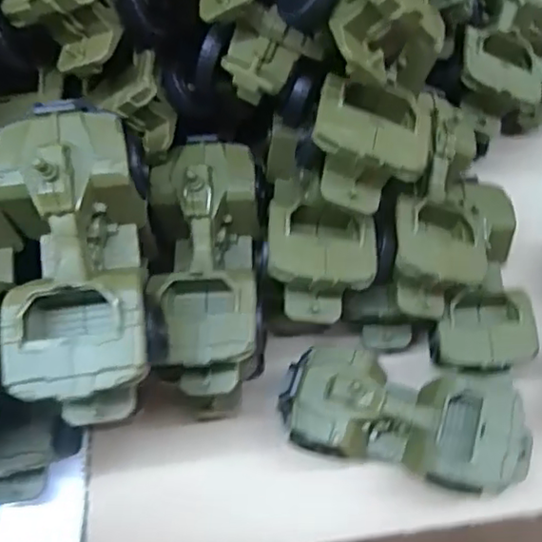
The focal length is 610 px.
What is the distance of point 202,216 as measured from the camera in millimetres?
452

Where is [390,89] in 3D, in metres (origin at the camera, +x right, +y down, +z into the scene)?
(0.082, -0.123, 0.410)

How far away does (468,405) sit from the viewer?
45.4 cm

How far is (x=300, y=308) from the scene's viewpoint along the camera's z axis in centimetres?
44.3

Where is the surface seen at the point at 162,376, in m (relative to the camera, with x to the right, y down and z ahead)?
(-0.082, 0.082, 0.482)

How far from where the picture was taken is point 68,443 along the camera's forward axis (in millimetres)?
504

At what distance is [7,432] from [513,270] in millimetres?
445

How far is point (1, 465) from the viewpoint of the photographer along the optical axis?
0.46 m

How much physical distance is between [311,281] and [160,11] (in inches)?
8.70

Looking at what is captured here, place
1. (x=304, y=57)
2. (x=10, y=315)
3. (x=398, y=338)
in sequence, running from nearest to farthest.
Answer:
(x=10, y=315) < (x=304, y=57) < (x=398, y=338)

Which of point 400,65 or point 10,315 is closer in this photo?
point 10,315

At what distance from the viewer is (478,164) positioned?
1.963 feet

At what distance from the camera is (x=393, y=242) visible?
45.3 cm

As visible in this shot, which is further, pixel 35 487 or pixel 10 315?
pixel 35 487

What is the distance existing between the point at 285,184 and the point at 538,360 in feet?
0.87

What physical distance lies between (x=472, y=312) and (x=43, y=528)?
1.272 ft

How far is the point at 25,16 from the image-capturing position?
403 mm

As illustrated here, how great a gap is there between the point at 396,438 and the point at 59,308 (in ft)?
0.88

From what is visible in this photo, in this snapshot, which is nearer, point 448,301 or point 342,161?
point 342,161

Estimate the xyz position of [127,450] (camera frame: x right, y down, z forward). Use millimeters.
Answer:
(-118, 152, 530)

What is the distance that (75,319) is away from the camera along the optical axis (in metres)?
0.39

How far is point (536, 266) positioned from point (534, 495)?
21.2 centimetres

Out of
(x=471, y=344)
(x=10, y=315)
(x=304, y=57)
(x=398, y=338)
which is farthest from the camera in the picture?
(x=398, y=338)
